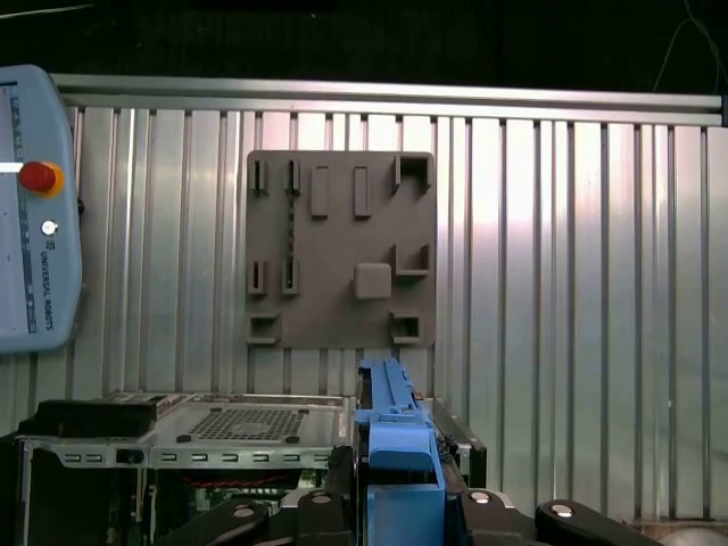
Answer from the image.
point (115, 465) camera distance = 31.9 cm.
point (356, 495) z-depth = 12.8 cm.
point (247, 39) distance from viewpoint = 132.7 cm.
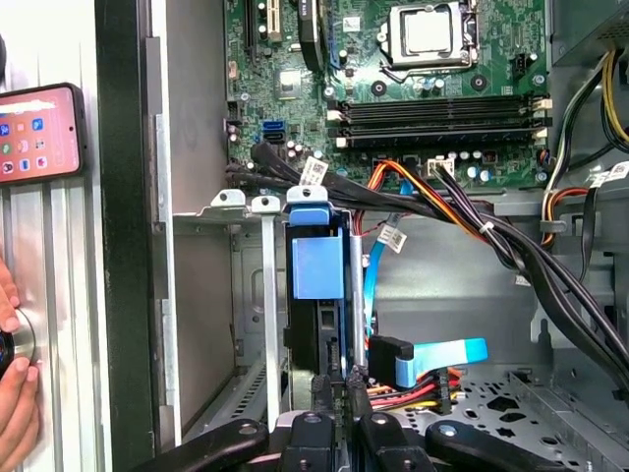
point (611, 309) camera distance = 29.0 cm.
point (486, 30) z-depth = 29.2 cm.
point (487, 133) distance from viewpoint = 26.9 cm.
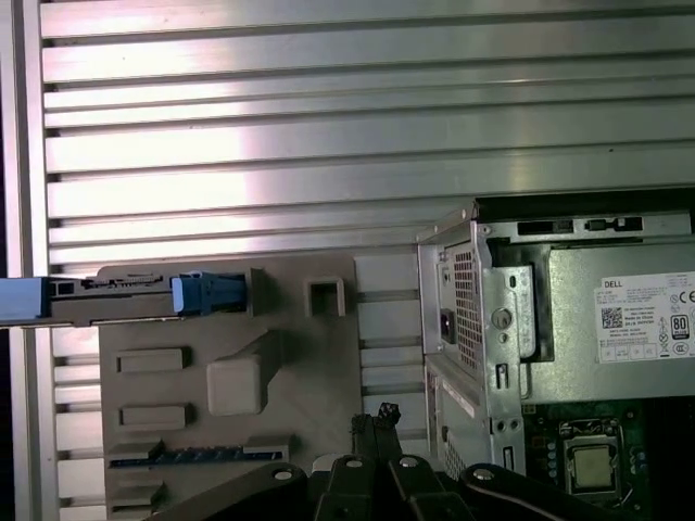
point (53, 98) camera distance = 37.2 cm.
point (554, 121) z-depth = 37.4 cm.
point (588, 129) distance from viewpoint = 37.4 cm.
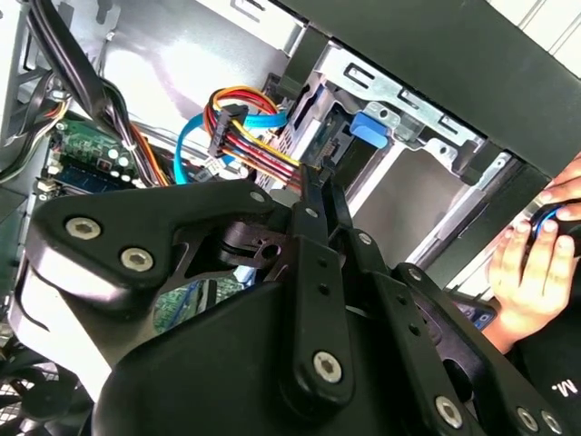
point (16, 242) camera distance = 34.6 cm.
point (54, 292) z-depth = 6.8 cm.
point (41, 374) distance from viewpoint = 33.4 cm.
